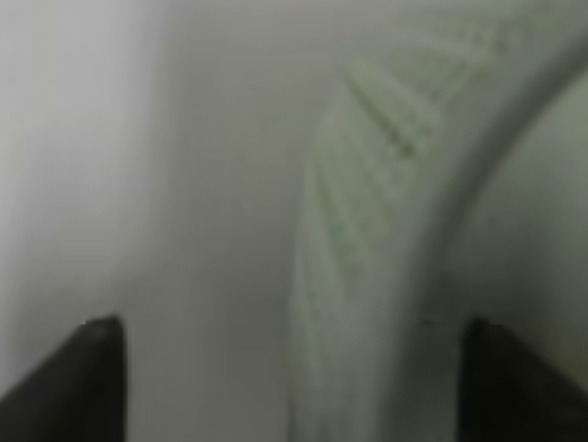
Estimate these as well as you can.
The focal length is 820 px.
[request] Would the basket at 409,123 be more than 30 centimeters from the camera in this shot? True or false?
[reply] False
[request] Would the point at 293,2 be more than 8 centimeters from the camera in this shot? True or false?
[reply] True
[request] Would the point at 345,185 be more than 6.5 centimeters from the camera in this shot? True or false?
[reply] True
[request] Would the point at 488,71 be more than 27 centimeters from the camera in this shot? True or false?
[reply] False
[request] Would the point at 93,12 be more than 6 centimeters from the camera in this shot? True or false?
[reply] True
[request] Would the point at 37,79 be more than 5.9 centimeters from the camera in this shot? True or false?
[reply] True
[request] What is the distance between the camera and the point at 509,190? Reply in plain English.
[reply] I'd say 14.1 centimeters.
